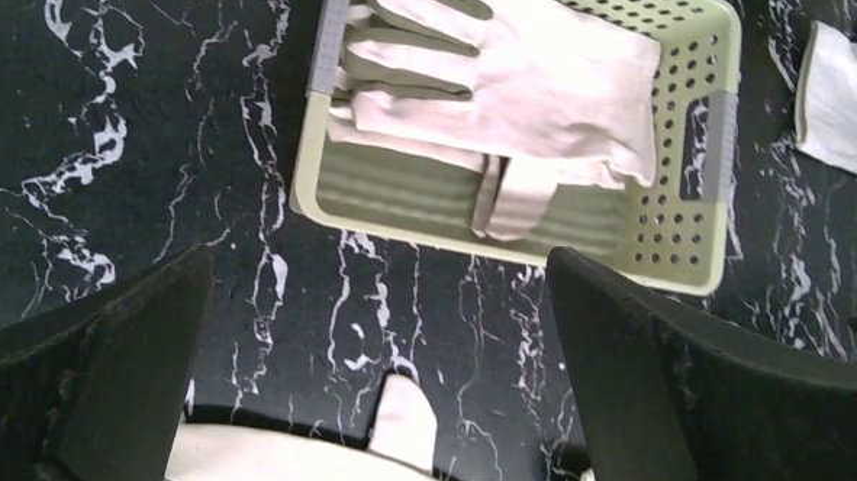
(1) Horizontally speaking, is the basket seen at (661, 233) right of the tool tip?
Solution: Yes.
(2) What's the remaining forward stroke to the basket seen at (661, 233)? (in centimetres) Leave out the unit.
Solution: 16.2
